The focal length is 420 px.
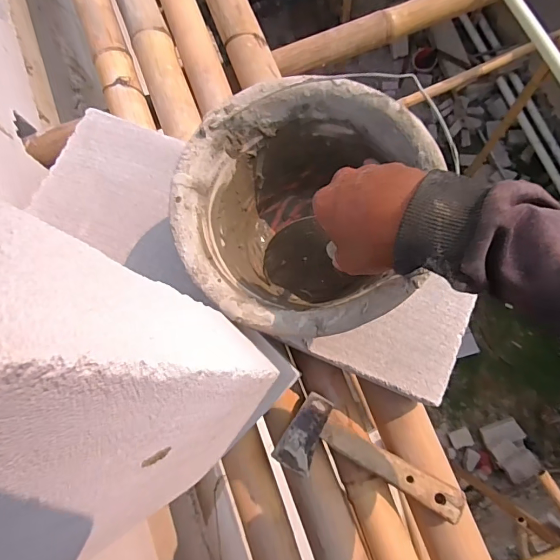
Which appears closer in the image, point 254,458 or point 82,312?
point 82,312

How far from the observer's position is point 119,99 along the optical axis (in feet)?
2.325

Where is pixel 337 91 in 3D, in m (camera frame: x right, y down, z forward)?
(0.058, -0.186, 0.410)

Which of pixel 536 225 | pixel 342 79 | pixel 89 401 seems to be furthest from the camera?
pixel 342 79

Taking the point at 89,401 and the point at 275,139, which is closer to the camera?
the point at 89,401

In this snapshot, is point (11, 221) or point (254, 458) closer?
point (11, 221)

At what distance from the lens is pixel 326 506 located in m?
0.555

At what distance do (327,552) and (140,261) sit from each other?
17.43 inches

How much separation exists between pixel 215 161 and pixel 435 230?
0.259 metres

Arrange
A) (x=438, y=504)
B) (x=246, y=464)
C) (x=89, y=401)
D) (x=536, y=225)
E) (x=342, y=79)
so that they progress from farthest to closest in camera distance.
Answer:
(x=246, y=464) → (x=438, y=504) → (x=342, y=79) → (x=536, y=225) → (x=89, y=401)

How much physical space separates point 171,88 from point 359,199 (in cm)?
55.0

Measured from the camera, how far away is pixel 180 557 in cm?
72.9

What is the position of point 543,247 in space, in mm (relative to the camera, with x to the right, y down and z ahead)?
(146, -18, 226)

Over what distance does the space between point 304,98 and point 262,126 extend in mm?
52

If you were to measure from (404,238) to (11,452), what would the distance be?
0.711 ft

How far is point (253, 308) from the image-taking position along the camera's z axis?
1.236 feet

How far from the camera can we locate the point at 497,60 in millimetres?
2366

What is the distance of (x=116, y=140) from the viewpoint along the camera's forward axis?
0.607m

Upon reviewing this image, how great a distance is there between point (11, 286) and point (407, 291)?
12.38 inches

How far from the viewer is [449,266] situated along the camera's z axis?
0.255 m

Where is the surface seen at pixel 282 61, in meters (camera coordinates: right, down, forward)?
(0.007, -0.416, 0.796)

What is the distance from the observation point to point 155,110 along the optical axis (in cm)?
72.4

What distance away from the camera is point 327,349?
514mm
